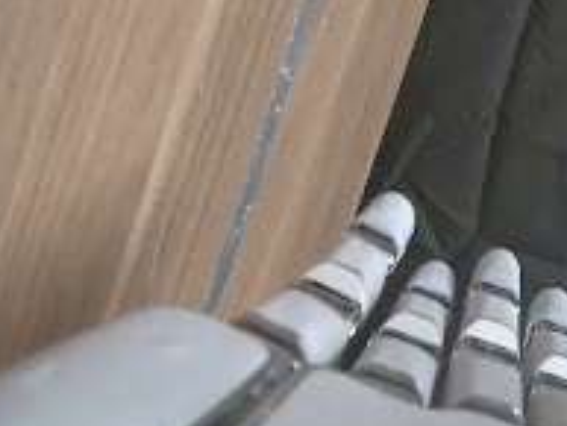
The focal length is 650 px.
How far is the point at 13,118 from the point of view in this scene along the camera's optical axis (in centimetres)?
18.8

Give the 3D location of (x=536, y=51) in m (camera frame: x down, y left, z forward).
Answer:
(-0.132, -0.212, 0.539)

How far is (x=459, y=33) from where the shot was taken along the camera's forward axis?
0.558 meters

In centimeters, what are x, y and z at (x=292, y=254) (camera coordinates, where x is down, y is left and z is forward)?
(2.5, -0.9, 44.7)

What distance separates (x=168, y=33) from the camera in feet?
0.762

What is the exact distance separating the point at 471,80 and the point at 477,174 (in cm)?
7.5

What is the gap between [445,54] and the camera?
1.849ft

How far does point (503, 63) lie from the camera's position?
0.549 m

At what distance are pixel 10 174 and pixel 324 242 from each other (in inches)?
13.45

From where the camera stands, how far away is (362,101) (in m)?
0.472

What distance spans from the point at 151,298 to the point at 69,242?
6.5cm

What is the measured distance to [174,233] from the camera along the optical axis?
0.284 meters

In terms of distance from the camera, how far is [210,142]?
0.282 meters

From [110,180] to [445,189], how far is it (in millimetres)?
391

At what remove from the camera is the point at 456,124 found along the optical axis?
566 millimetres

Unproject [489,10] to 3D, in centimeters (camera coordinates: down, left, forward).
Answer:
(-16.2, -17.1, 54.9)
